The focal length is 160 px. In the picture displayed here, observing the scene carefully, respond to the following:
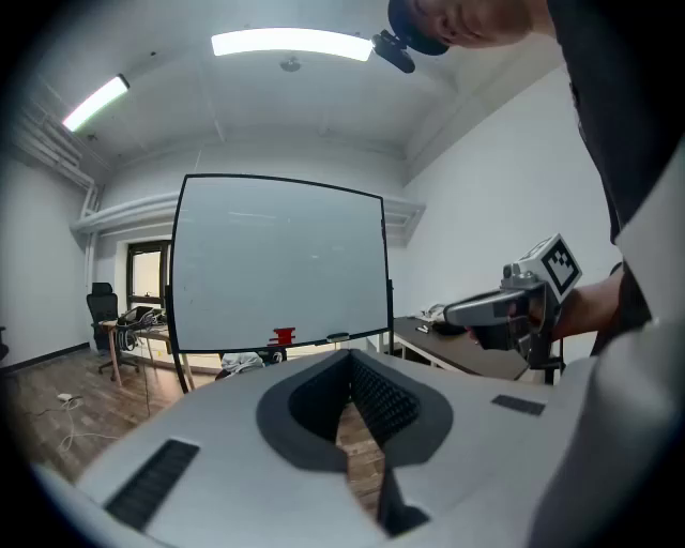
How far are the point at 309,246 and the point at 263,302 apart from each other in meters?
0.368

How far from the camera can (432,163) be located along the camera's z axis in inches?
64.58

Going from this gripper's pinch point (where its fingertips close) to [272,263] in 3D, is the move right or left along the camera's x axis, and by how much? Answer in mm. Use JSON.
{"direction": "left", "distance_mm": 364}

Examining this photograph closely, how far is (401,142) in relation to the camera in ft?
6.764

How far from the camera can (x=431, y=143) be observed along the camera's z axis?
1612 mm

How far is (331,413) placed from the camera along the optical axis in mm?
81

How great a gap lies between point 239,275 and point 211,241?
22.2 centimetres

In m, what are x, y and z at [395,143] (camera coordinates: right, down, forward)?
(0.809, -2.022, 2.095)

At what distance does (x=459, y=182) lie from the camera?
1.329 metres

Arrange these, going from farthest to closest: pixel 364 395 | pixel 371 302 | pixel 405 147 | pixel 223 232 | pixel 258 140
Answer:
pixel 405 147
pixel 258 140
pixel 371 302
pixel 223 232
pixel 364 395

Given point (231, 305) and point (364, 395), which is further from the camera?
point (231, 305)

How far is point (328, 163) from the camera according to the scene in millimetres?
2002

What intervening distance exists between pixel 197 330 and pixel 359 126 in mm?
2790

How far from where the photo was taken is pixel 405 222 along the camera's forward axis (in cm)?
211.4

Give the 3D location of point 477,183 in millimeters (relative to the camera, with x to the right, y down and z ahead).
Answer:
(1250, -827, 1142)

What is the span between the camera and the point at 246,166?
1691 mm

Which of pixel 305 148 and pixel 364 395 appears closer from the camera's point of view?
pixel 364 395

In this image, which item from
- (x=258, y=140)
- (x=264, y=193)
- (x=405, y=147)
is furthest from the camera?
(x=405, y=147)

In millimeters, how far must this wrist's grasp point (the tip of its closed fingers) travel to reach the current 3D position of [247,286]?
761

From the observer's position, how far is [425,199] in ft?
5.908

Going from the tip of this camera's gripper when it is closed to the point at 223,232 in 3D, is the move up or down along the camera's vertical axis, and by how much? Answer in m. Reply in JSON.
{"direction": "up", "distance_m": 0.244}

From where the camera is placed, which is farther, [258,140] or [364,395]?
[258,140]

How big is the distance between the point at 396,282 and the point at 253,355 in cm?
181.7

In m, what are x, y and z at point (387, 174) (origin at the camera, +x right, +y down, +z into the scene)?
(0.686, -1.519, 2.265)

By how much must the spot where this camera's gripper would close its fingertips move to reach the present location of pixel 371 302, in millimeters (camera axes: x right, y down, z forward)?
(162, 134, 858)

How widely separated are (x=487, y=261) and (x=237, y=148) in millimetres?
3194

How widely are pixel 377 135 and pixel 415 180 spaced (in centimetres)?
91.7
